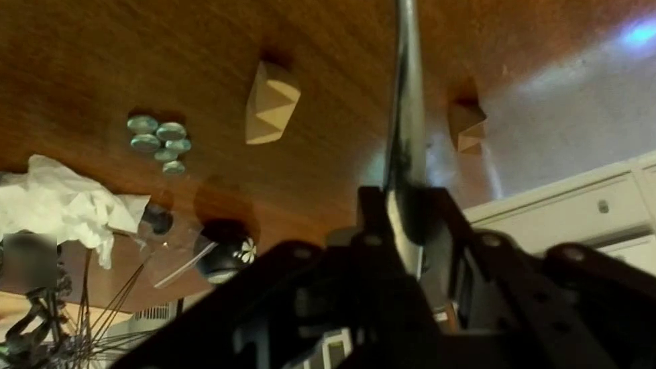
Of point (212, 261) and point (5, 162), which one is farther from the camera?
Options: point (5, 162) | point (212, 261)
point (212, 261)
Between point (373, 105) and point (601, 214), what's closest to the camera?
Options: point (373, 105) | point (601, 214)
point (373, 105)
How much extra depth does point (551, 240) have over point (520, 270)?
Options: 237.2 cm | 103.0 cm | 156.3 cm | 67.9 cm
156.3 cm
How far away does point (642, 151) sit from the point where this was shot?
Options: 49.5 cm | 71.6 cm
49.5 cm
